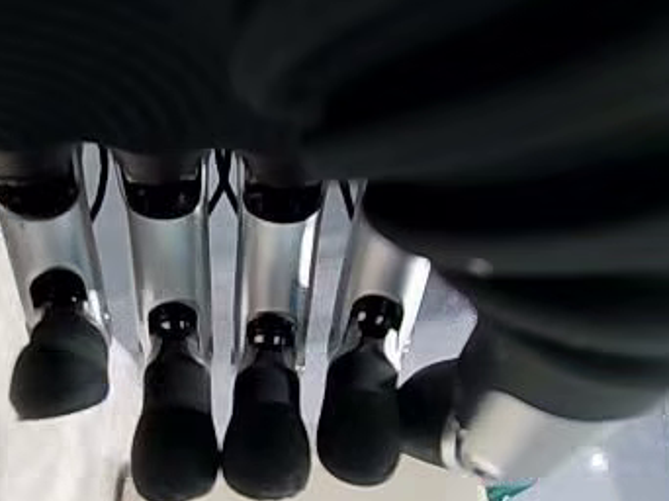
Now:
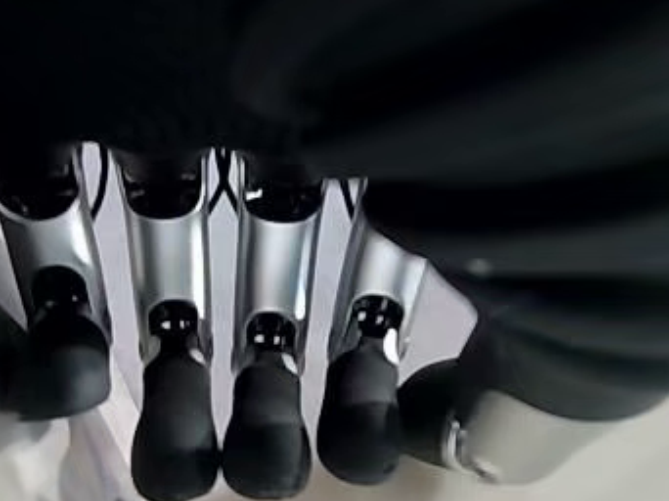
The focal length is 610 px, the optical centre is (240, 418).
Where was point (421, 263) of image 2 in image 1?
on the gripper
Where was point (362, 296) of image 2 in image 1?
on the gripper
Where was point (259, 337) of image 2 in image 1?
on the gripper
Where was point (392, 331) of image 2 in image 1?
on the gripper
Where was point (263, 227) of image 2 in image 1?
on the gripper
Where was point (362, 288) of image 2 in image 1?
on the gripper
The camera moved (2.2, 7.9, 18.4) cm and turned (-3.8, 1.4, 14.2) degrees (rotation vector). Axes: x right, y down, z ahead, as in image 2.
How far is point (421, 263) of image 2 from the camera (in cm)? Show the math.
Same point in image 1: it moves with the camera, so can't triangulate
Estimated depth: about 11.9 cm
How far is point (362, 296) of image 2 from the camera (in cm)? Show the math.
Same point in image 1: it moves with the camera, so can't triangulate
Estimated depth: about 12.4 cm
